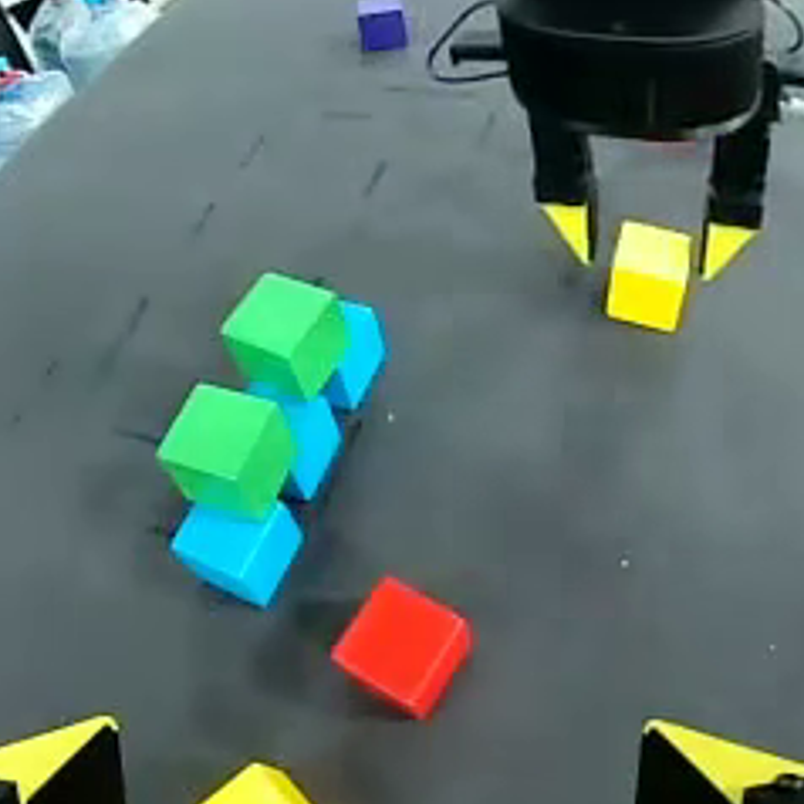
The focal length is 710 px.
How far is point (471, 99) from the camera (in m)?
0.38
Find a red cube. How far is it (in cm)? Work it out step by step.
Location: (403, 646)
Edges: (355, 614), (450, 678)
Size in pixels = sqrt((450 - 355)**2 + (678 - 614)**2) = 115 px
Physical size ~ 3.4 cm
Distance = focal length * physical size / size in pixels = 710 * 3.4 / 115 = 21.0 cm
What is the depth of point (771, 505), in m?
0.23
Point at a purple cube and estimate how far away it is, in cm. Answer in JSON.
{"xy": [380, 25], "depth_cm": 40.7}
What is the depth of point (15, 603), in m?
0.27
